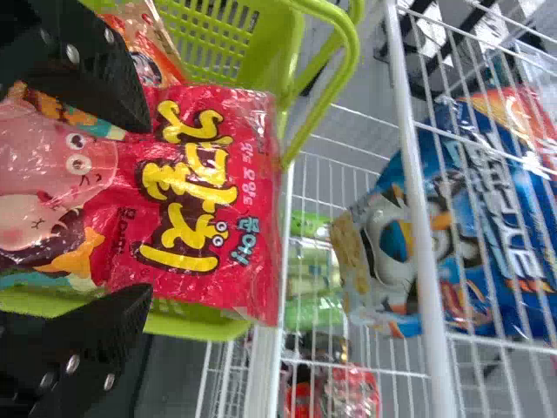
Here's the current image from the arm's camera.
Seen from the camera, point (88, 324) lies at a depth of twelve centimetres.
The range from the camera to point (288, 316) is seventy-two centimetres.
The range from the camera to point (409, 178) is twenty-four centimetres.
